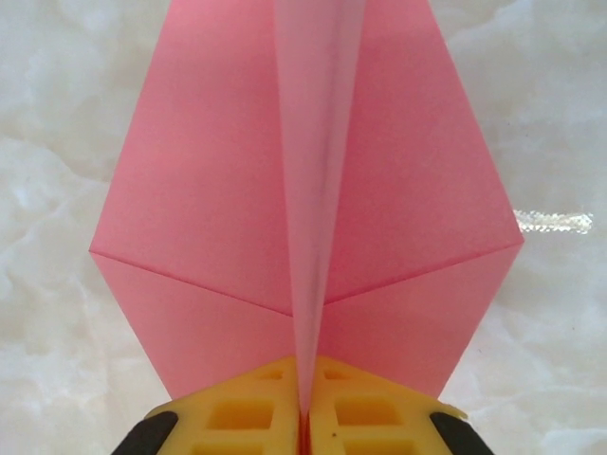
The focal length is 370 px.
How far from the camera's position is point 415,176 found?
104mm

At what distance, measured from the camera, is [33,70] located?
116 mm

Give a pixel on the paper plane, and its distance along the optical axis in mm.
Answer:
(190,208), 113 mm

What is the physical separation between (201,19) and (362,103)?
0.05 meters

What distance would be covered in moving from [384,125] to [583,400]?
0.336ft

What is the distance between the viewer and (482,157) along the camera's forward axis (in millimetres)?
103

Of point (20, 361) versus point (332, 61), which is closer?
point (332, 61)

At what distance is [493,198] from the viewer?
0.10 metres

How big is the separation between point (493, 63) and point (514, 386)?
96mm

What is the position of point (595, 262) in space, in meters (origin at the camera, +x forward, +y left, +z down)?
(0.106, -0.084, 0.009)

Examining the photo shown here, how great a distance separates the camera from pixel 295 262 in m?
0.11

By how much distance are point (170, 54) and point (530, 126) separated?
105 millimetres

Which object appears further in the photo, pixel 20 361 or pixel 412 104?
pixel 20 361

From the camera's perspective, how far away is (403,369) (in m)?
0.11

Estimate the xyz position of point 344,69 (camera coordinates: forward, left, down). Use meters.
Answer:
(0.103, -0.011, -0.045)

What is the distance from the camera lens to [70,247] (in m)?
0.12

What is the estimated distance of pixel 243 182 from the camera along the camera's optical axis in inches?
4.36
